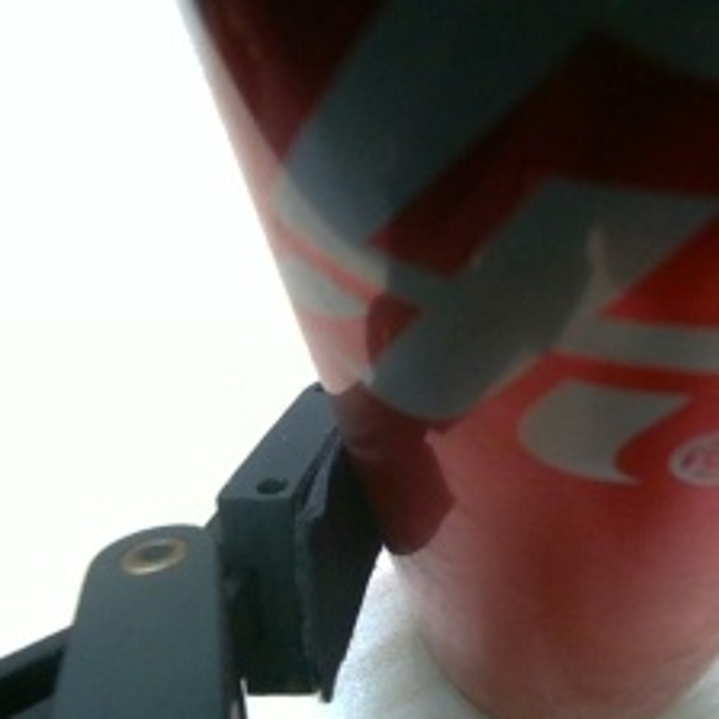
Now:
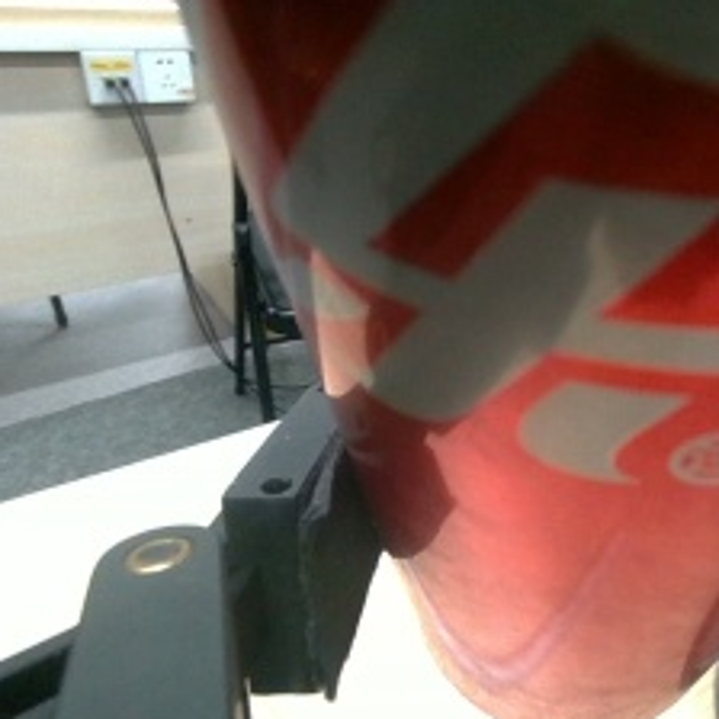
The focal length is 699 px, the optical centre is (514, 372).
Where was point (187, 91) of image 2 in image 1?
out of view
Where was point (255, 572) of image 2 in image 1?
on the gripper
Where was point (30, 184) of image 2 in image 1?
out of view
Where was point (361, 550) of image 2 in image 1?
on the gripper
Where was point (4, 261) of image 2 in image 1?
out of view
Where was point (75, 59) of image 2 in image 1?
out of view
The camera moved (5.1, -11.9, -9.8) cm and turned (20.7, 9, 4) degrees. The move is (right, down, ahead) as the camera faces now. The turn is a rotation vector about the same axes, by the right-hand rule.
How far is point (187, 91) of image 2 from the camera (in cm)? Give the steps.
Same point in image 1: out of view, so can't triangulate
Depth by eye ≈ 126.9 cm
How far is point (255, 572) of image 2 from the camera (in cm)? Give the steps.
Same point in image 1: it moves with the camera, so can't triangulate
Depth by eye ≈ 7.0 cm
